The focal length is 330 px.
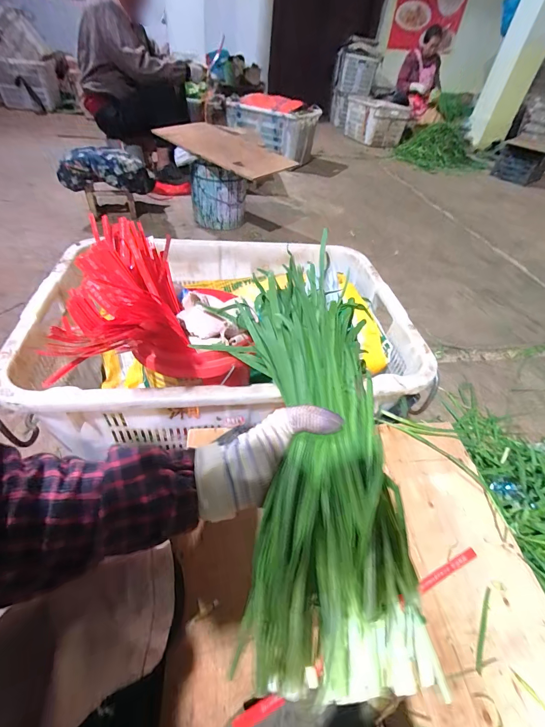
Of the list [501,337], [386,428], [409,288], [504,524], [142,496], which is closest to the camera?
[142,496]

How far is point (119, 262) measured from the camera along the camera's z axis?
0.40 metres

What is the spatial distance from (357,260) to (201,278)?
1.245 ft

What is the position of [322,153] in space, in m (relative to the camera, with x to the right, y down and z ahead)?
(0.374, -1.586, 2.461)

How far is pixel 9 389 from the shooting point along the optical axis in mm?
423

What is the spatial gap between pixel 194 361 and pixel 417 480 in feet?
1.24

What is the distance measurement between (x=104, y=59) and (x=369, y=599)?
2234 mm

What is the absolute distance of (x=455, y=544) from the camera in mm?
439

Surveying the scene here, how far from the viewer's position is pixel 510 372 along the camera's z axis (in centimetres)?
103.8

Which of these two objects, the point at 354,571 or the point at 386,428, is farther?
the point at 386,428

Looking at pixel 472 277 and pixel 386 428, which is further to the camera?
pixel 472 277

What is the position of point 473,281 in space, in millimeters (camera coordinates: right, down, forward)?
(847, -344, 1375)

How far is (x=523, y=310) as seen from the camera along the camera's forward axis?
123.6 centimetres

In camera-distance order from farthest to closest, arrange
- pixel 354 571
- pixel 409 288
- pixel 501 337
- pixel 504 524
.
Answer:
pixel 409 288, pixel 501 337, pixel 504 524, pixel 354 571

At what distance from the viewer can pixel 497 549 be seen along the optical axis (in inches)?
17.14

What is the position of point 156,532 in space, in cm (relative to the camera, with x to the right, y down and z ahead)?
(-10.0, 14.5, 28.1)

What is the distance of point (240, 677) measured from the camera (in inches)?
13.09

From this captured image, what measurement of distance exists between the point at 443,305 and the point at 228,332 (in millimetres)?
1111

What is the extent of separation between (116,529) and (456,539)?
43.0 centimetres

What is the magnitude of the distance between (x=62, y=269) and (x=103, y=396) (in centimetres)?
34.1

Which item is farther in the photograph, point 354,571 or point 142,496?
point 142,496

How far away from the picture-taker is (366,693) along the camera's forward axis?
0.19 metres

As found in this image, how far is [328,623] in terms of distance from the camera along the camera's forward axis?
0.714 feet
